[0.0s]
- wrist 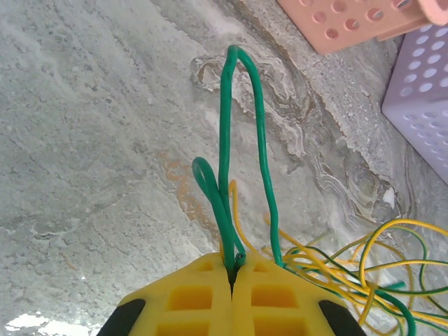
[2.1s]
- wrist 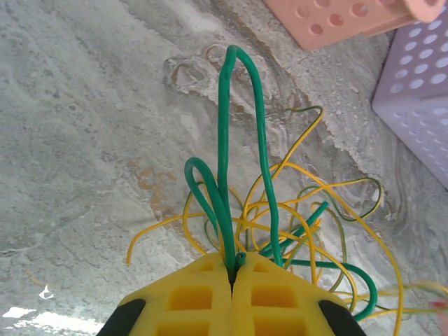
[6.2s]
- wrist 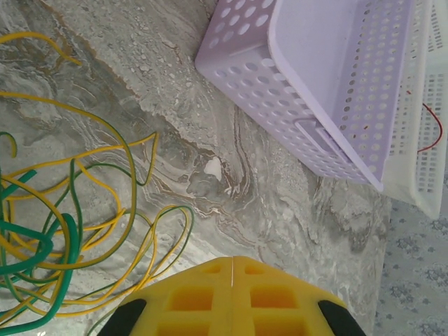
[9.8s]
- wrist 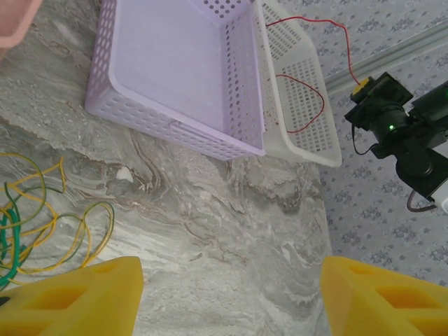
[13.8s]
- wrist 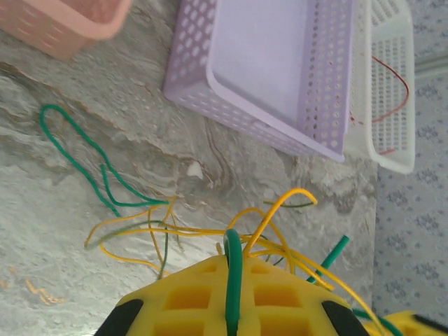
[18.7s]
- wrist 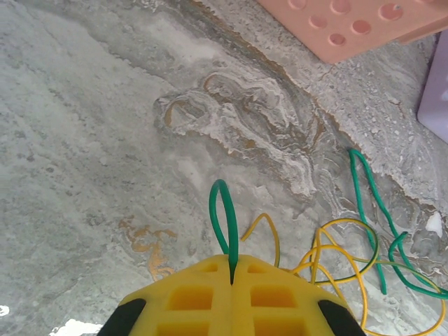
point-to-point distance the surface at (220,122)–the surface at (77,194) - 7.5 cm.
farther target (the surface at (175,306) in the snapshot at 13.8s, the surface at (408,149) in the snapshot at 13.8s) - The surface at (408,149) in the snapshot at 13.8s.
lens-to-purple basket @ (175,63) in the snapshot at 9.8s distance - 44.3 cm.
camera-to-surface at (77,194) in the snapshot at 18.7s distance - 11.8 cm.
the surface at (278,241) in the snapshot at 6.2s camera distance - 31.3 cm.
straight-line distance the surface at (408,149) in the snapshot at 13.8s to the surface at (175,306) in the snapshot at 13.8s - 62.7 cm.
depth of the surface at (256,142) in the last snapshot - 15.2 cm.
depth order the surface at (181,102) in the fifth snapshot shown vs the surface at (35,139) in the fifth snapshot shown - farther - The surface at (181,102) in the fifth snapshot shown.
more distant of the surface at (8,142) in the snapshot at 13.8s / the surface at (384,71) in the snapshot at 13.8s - The surface at (384,71) in the snapshot at 13.8s.
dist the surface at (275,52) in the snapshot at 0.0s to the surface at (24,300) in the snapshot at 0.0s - 20.1 cm.
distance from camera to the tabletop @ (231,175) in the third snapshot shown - 25.3 cm.
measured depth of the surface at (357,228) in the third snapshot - 49.6 cm.
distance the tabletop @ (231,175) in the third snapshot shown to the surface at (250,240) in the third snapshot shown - 7.4 cm.
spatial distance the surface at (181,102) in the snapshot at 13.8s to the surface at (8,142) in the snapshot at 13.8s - 14.4 cm.
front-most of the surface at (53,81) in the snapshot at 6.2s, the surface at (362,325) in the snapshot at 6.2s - The surface at (53,81) in the snapshot at 6.2s.
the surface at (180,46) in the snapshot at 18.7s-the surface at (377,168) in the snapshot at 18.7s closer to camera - The surface at (180,46) in the snapshot at 18.7s.
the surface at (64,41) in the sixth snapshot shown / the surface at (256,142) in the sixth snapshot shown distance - 10.1 cm.
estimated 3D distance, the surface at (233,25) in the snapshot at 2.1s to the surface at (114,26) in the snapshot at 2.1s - 7.2 cm.
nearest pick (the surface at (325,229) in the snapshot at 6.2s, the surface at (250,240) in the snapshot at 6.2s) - The surface at (250,240) in the snapshot at 6.2s.
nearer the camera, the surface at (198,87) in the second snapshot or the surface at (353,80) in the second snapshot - The surface at (198,87) in the second snapshot.
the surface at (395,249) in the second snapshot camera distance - 27.9 cm.
